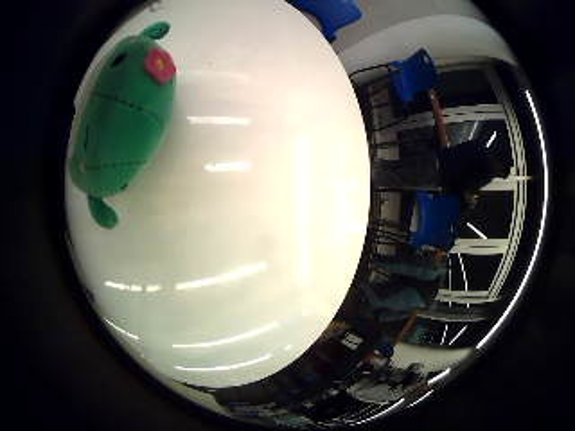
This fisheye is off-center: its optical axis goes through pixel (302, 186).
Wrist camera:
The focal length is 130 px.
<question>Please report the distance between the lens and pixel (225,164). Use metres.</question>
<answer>Close to 0.120 m.</answer>
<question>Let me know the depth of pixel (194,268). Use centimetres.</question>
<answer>The camera is 9.5 cm from pixel (194,268).</answer>
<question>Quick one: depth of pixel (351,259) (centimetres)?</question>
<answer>Maybe 25.1 cm.</answer>
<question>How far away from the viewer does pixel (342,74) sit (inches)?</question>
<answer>9.7 in, roughly.</answer>
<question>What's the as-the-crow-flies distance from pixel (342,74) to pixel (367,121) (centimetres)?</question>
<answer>roughly 211.3 cm</answer>
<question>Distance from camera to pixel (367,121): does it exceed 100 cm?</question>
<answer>yes</answer>
